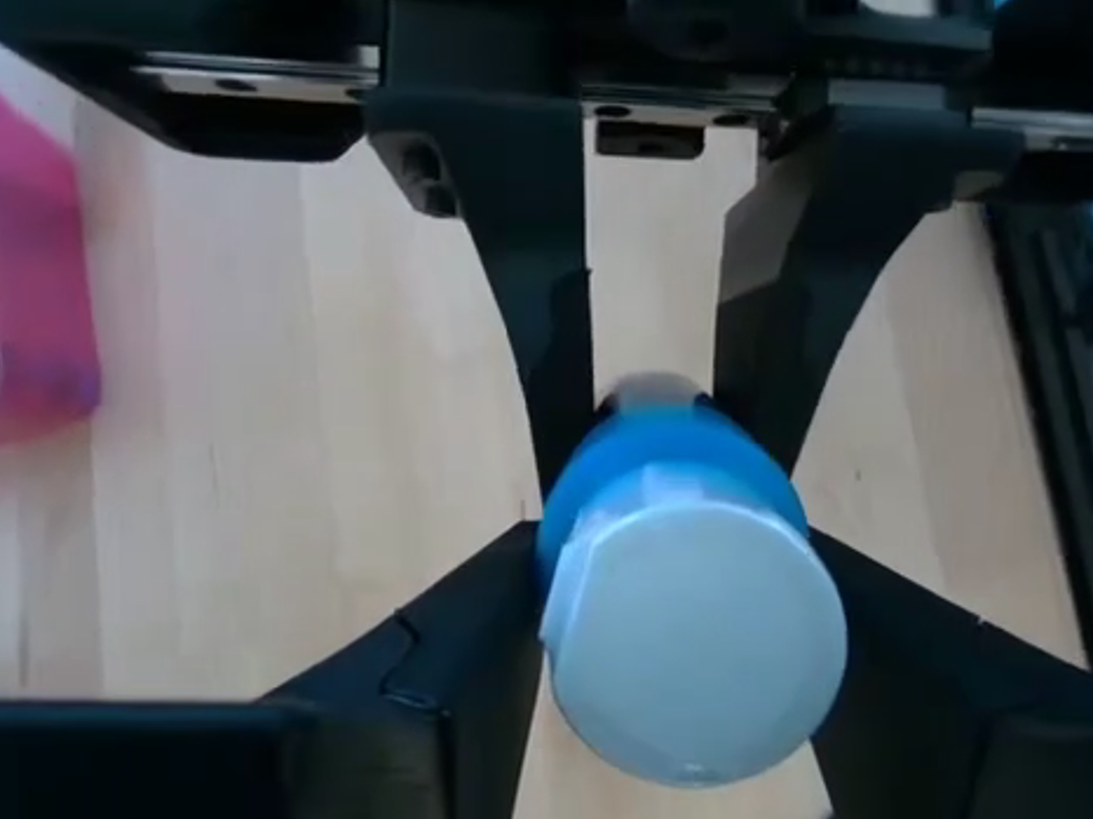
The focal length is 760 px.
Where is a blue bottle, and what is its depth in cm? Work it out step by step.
Pixel: (669, 578)
Endpoints: (543, 641), (806, 530)
Apparent size = sqrt((806 - 543)^2 + (641 - 530)^2) = 285 px
Actual size: about 2.6 cm
Distance = focal length * actual size / apparent size = 760 * 2.6 / 285 = 6.9 cm
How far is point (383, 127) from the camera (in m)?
0.098
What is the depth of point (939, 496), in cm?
33.4
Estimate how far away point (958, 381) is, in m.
0.339
